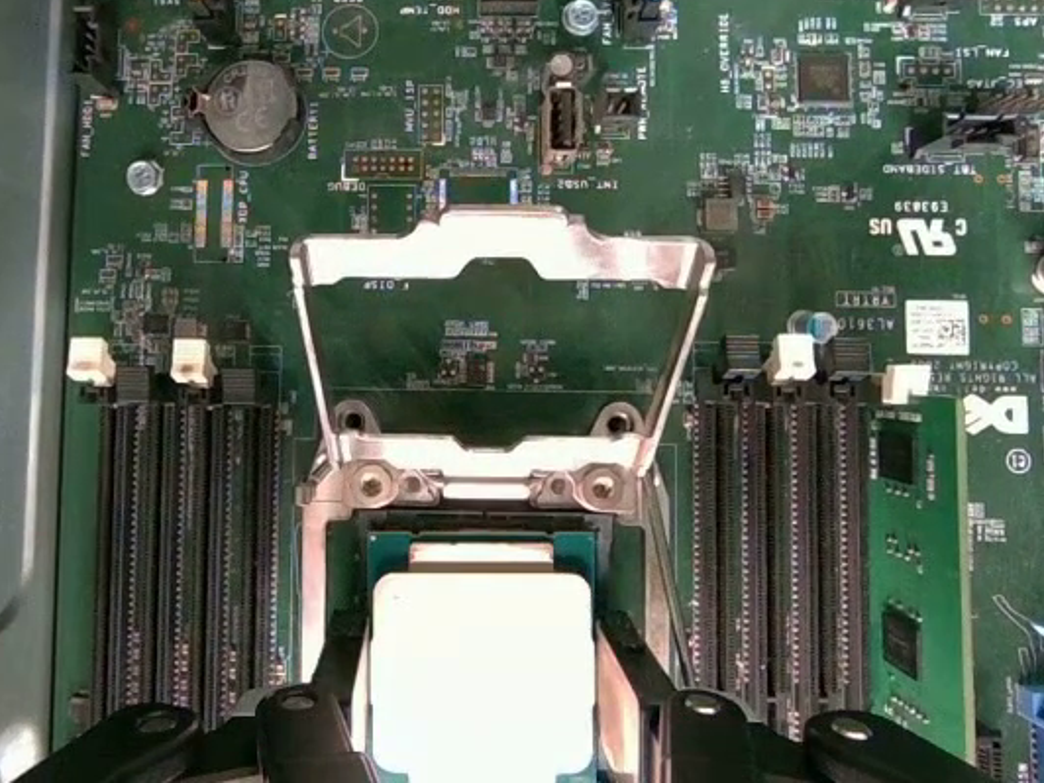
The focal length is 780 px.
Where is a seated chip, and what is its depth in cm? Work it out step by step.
Location: (823, 71)
Opposite edges: (797, 79), (850, 79)
Span in the image = 850 - 797 = 53 px
Actual span: about 1.1 cm
Distance = focal length * actual span / span in the image = 780 * 1.1 / 53 = 16.2 cm
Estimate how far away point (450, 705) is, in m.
0.147
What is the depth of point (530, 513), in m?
0.158
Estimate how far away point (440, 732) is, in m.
0.147
